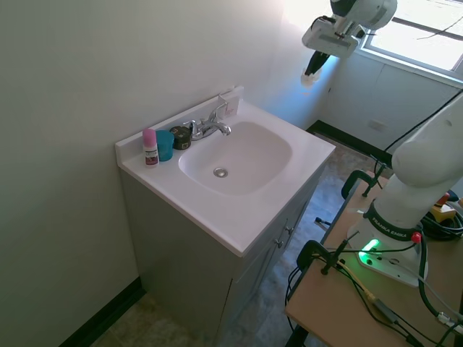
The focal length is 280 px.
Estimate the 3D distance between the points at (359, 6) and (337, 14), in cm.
5.4
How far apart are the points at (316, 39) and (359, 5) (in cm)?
17.5
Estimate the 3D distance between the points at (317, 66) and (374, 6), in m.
0.265
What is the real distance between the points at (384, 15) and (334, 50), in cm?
19.9
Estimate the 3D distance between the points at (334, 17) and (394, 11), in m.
0.166
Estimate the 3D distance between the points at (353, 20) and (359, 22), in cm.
1.8
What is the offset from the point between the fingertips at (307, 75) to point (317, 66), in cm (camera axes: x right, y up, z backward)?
2.2, 1.9, 3.7
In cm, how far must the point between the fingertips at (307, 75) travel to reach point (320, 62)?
6.2
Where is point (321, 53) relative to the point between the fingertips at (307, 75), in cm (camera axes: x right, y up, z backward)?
2.5, 4.6, 7.3
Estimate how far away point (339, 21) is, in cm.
83.3
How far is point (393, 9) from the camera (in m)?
0.726
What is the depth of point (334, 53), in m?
0.932
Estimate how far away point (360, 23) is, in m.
0.758
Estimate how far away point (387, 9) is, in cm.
72.1
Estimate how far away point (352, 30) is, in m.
0.847
